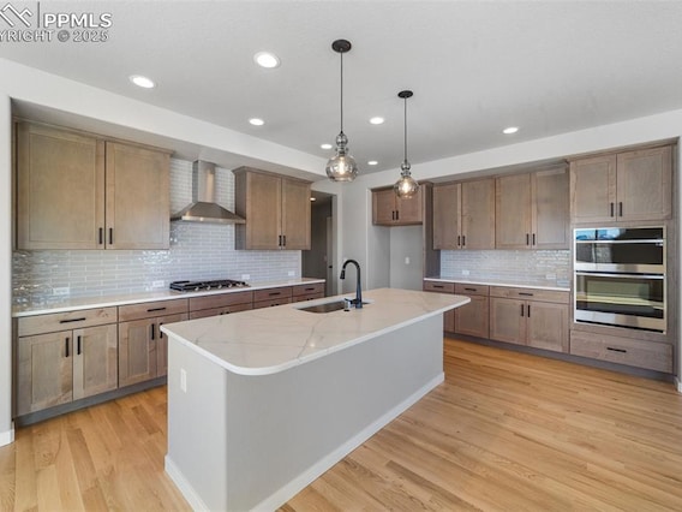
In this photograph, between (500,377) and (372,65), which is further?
(500,377)

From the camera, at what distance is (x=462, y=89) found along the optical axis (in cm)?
257

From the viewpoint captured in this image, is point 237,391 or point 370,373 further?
point 370,373

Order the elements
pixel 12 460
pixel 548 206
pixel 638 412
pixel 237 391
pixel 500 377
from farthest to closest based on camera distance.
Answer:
pixel 548 206 → pixel 500 377 → pixel 638 412 → pixel 12 460 → pixel 237 391

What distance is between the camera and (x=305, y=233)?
15.7ft

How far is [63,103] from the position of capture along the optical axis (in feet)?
8.11

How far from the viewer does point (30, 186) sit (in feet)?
8.56

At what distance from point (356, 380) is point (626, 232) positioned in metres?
3.31

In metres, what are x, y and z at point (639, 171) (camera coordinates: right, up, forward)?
(3.09, 0.88, 3.20)

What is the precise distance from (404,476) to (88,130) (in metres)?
3.73

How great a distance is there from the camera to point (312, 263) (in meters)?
7.68

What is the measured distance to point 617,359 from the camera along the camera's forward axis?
3385 millimetres

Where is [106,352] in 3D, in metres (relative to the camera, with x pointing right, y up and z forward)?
(-2.06, -0.85, 2.79)

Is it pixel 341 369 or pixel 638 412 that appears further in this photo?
pixel 638 412

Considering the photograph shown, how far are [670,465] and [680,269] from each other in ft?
6.33

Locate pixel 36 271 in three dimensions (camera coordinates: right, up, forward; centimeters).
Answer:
(-275, -14, 289)

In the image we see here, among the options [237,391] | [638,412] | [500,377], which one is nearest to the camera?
[237,391]

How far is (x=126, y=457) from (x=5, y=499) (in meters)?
0.55

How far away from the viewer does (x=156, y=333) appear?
308cm

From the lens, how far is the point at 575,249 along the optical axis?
361cm

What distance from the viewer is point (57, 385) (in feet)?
8.42

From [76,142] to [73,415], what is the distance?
92.1 inches

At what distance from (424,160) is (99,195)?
396 cm
